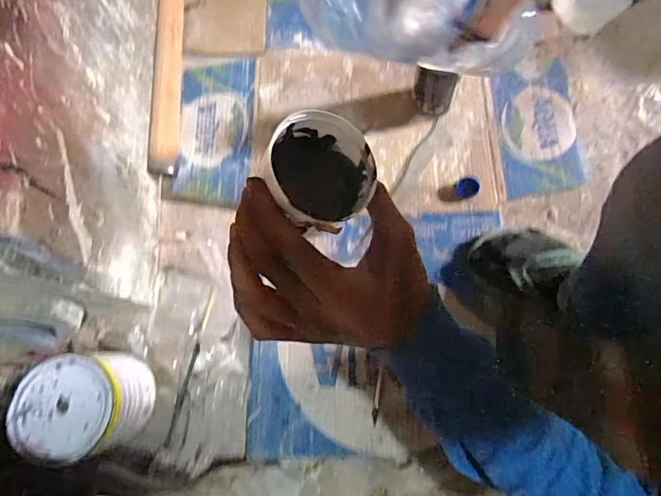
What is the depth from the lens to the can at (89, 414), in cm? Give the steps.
Edge pixels: (7, 408), (154, 407)
Actual span across the view ~ 16.9 cm
Apparent span = sqrt((154 - 7)**2 + (408 - 407)**2) = 147 px
Focal length ~ 470 px
Distance = focal length * actual span / apparent span = 470 * 16.9 / 147 = 54.0 cm
